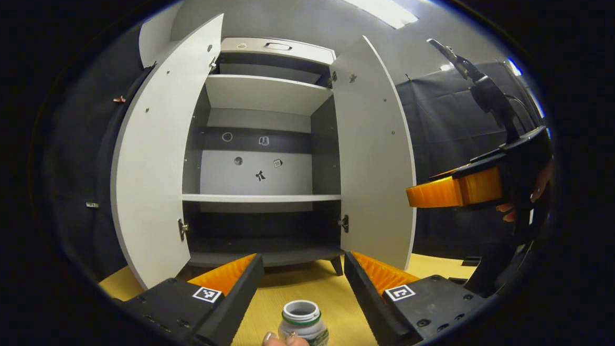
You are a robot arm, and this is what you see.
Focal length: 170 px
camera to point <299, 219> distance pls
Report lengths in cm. Relative to the camera, point <299, 219> sits at a depth of 73.6 centimetres.
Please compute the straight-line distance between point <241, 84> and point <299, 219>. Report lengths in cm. The Euclidean distance from point <241, 84> to point <299, 219> measures 69.2 centimetres.
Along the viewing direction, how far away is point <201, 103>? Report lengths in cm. In camera coordinates, point <201, 103> has a depth of 48.4 centimetres.
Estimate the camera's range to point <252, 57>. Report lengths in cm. The camera is separated from point <252, 57> by 51.4 centimetres.
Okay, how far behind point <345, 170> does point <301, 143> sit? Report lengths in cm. The additional distance from the camera to point <301, 143>, beyond point <345, 170>, is 28.7 centimetres.
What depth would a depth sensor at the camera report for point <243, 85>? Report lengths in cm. The distance between the lens and point <243, 85> is 52.9 centimetres.
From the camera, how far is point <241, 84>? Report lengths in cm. From the viewpoint of this photo, point <241, 84> is 51.9 centimetres away.
